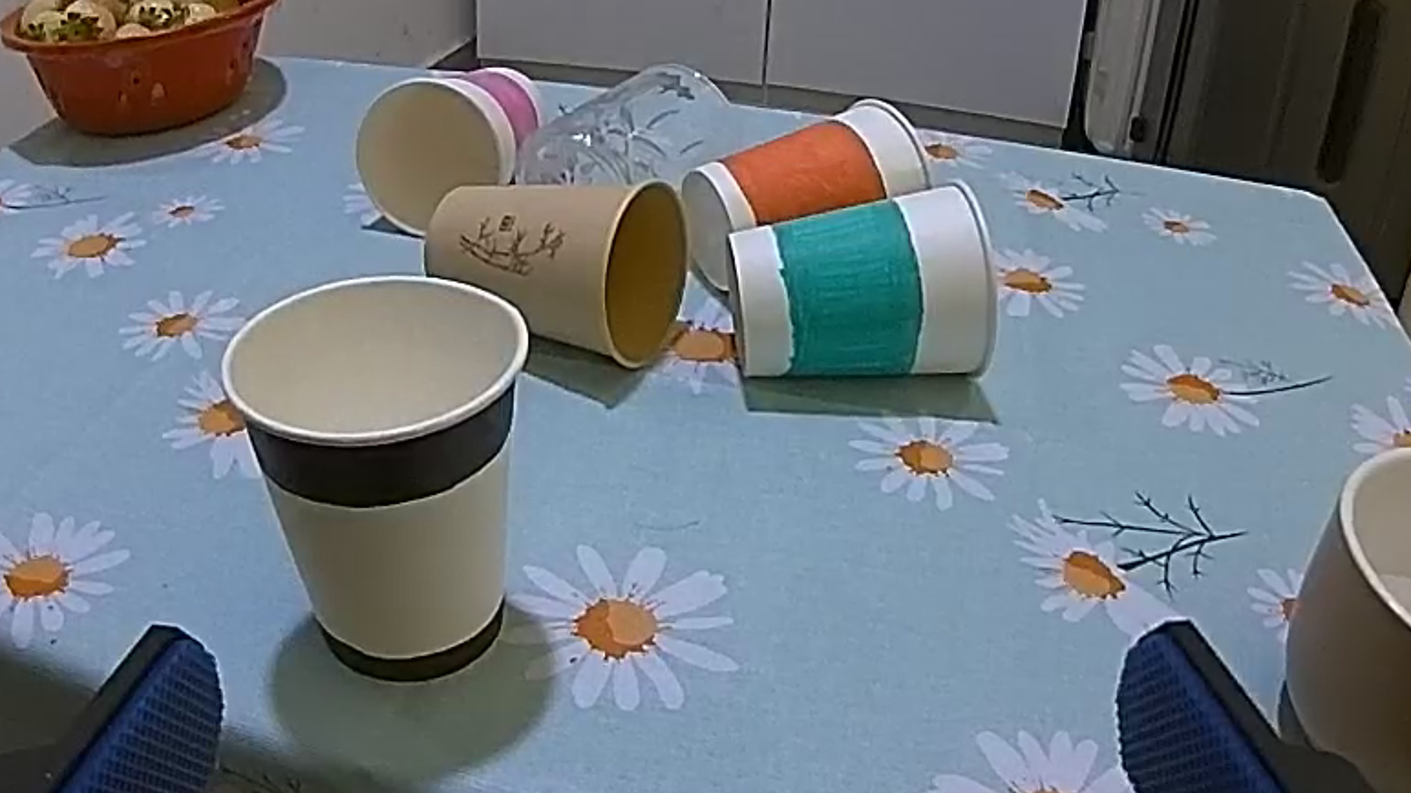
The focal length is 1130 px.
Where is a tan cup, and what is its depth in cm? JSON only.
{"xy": [587, 260], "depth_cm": 39.8}
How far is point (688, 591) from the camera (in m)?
0.33
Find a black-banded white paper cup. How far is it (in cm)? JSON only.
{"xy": [375, 391], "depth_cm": 28.9}
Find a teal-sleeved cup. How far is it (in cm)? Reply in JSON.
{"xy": [861, 293], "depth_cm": 39.6}
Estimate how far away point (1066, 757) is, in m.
0.27
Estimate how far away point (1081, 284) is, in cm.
50.5
